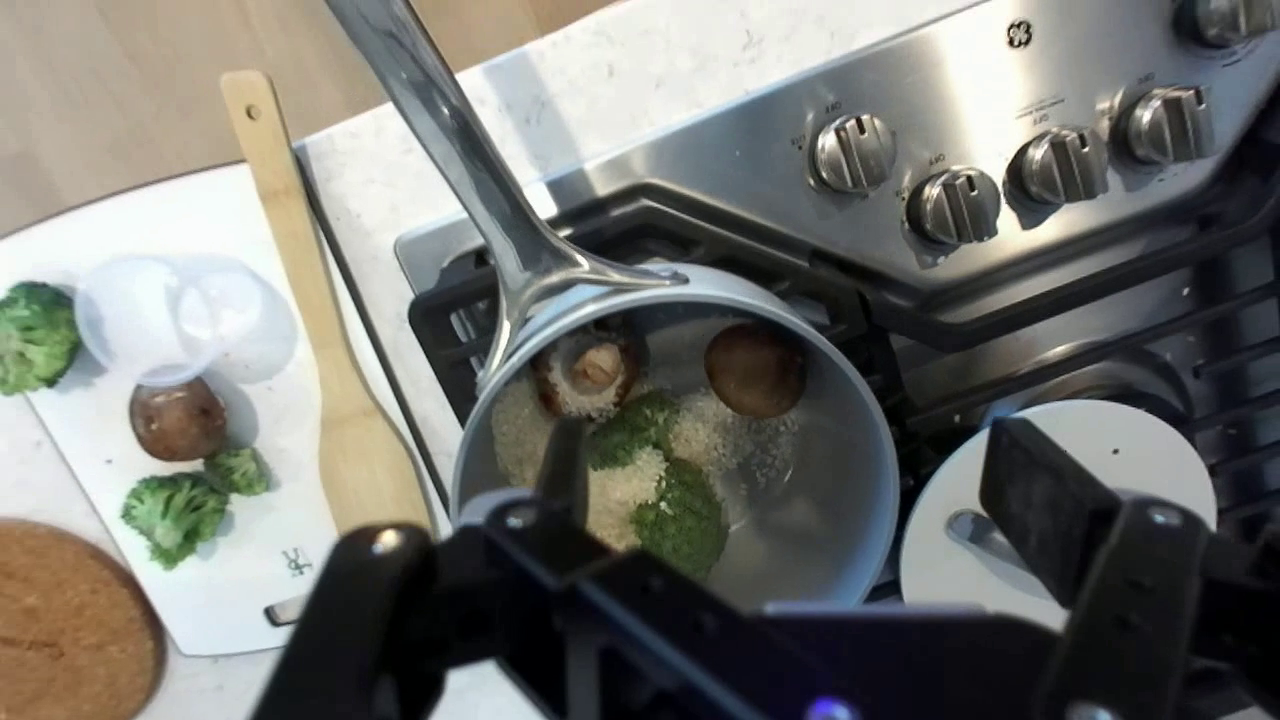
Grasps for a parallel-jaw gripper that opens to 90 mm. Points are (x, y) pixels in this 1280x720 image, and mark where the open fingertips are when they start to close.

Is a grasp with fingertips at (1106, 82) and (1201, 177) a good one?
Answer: Yes

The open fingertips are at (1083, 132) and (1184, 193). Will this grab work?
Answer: No

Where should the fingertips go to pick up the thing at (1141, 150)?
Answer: [[1138, 82], [1167, 172]]

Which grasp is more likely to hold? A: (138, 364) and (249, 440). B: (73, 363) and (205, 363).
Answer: A

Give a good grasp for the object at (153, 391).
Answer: [[126, 403], [256, 405]]

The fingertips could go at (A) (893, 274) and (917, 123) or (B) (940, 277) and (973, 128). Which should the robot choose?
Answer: B

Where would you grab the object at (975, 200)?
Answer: [[927, 256], [967, 149]]

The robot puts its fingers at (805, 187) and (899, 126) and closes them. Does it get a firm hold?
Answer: Yes

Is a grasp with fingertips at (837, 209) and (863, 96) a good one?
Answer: Yes

